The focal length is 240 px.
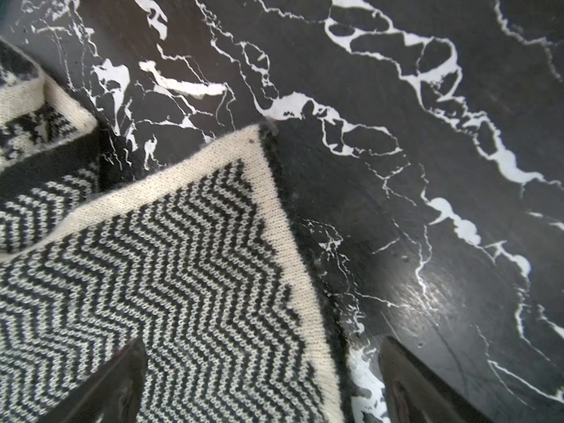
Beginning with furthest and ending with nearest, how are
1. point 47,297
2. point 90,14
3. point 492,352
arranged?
point 90,14, point 47,297, point 492,352

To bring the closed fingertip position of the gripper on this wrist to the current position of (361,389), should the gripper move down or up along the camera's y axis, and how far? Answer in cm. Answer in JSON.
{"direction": "down", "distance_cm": 4.3}

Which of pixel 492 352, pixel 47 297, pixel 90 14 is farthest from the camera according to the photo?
pixel 90 14

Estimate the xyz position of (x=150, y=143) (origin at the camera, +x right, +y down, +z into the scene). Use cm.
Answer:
(-9.7, -4.6, 16.7)

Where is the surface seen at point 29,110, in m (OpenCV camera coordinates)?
(-0.183, -0.068, 0.158)

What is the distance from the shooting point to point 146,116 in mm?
167

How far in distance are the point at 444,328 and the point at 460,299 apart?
0.02 metres

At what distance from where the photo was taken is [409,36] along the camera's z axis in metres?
0.13

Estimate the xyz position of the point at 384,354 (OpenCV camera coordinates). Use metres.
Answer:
(0.041, 0.054, 0.098)

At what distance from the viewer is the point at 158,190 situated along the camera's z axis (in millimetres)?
156

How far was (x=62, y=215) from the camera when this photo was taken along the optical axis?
0.505ft

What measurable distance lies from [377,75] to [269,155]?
2.82 inches

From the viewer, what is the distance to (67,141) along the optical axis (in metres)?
0.15

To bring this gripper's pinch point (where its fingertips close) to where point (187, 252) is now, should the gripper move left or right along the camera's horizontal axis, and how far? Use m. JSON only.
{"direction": "left", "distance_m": 0.058}

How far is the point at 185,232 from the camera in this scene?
154 mm

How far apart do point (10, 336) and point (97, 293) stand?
76 mm

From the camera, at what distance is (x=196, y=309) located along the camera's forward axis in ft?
0.51

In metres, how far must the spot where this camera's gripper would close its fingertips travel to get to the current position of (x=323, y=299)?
0.06

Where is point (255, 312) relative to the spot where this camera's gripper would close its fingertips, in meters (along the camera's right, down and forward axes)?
(-0.011, 0.007, 0.053)

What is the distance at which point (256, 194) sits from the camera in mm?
147

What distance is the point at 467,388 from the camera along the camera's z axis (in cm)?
12.7

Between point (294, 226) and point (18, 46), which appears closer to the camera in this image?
point (294, 226)

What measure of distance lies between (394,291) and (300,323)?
55mm

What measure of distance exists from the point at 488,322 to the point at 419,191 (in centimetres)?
6.9

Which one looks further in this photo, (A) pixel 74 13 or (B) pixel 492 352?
(A) pixel 74 13

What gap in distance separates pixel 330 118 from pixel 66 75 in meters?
0.22

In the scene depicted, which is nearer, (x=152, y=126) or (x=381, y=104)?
(x=381, y=104)
